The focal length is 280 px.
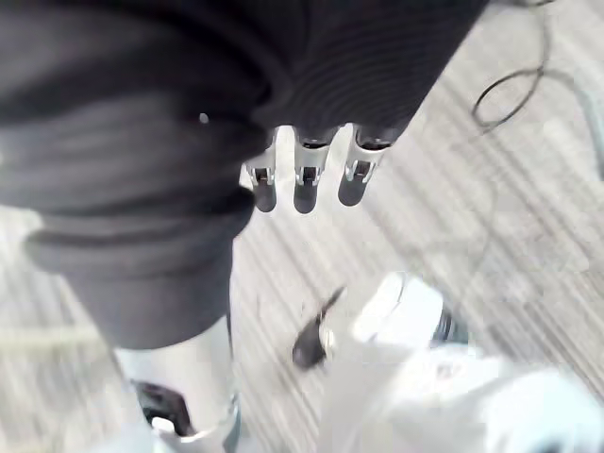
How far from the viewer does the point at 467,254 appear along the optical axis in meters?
0.545

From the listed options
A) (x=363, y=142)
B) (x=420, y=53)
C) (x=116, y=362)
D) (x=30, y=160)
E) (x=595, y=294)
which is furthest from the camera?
(x=116, y=362)

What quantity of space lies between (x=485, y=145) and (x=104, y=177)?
68.3cm

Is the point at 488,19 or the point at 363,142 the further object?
the point at 488,19

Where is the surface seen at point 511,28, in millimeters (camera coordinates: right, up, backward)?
(450, 435, -578)

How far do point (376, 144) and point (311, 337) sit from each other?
514mm

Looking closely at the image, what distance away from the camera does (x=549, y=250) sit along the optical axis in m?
0.514

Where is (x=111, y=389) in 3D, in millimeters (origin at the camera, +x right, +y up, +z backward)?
(-453, -374, -693)

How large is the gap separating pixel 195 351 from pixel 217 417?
2.2 centimetres

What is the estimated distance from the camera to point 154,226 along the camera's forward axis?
5.2 centimetres

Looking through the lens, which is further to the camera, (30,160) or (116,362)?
(116,362)

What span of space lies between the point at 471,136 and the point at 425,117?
0.099 meters

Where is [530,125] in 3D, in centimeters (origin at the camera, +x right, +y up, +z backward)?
(45.7, 21.7, -54.6)

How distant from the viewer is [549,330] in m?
0.496

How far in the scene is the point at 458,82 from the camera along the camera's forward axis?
0.592m

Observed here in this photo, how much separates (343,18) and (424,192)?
590 millimetres

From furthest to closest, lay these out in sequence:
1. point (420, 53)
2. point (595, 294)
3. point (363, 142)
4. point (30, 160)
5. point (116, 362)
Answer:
point (116, 362) > point (595, 294) > point (363, 142) > point (420, 53) > point (30, 160)

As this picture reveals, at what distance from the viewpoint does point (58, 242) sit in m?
0.048

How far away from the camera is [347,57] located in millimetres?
58

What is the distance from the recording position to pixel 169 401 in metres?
0.065

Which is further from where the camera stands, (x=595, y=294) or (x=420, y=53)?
(x=595, y=294)

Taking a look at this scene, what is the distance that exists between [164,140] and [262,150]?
0.076ft

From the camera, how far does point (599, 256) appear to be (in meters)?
0.493
